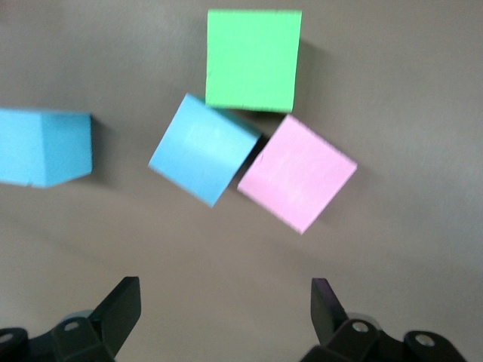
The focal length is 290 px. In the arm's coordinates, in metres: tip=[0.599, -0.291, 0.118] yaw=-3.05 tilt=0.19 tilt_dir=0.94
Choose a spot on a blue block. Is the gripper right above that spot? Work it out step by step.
Blue block: pixel (205, 146)
Where the gripper would land: (249, 218)
Offset right in the picture ≈ -0.024 m
Offset up in the picture ≈ 0.077 m
Picture right, in the arm's axes = (cos(yaw), sin(yaw)) = (cos(-3.05), sin(-3.05)) = (-0.996, -0.091)
Picture up, in the arm's axes = (-sin(yaw), cos(yaw)) = (0.091, -0.996)
Move = offset right × picture right + offset up × picture up = -0.024 × (-0.996, -0.091) + 0.077 × (0.091, -0.996) = (0.031, -0.075) m
New position = tip + move = (0.599, -0.291) + (0.031, -0.075) = (0.630, -0.366) m
Length of the move = √(0.031² + (-0.075)²) = 0.081 m
Lined up (within 0.02 m)? 0.081 ≥ 0.02, so no
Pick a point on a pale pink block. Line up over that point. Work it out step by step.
Pale pink block: pixel (299, 171)
Where the gripper would land: (249, 218)
Offset right in the picture ≈ 0.044 m
Offset up in the picture ≈ 0.058 m
Picture right, in the arm's axes = (cos(yaw), sin(yaw)) = (cos(-3.05), sin(-3.05)) = (-0.996, -0.091)
Picture up, in the arm's axes = (-sin(yaw), cos(yaw)) = (0.091, -0.996)
Move = offset right × picture right + offset up × picture up = 0.044 × (-0.996, -0.091) + 0.058 × (0.091, -0.996) = (-0.039, -0.062) m
New position = tip + move = (0.599, -0.291) + (-0.039, -0.062) = (0.560, -0.353) m
Length of the move = √((-0.039)² + (-0.062)²) = 0.073 m
Lined up before the move (within 0.02 m)? 0.073 ≥ 0.02, so no
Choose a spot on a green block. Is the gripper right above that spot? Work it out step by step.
Green block: pixel (252, 43)
Where the gripper would land: (249, 218)
Offset right in the picture ≈ 0.012 m
Offset up in the picture ≈ 0.143 m
Picture right, in the arm's axes = (cos(yaw), sin(yaw)) = (cos(-3.05), sin(-3.05)) = (-0.996, -0.091)
Picture up, in the arm's axes = (-sin(yaw), cos(yaw)) = (0.091, -0.996)
Move = offset right × picture right + offset up × picture up = 0.012 × (-0.996, -0.091) + 0.143 × (0.091, -0.996) = (0.001, -0.144) m
New position = tip + move = (0.599, -0.291) + (0.001, -0.144) = (0.600, -0.435) m
Length of the move = √(0.001² + (-0.144)²) = 0.144 m
Lined up (within 0.02 m)? 0.144 ≥ 0.02, so no
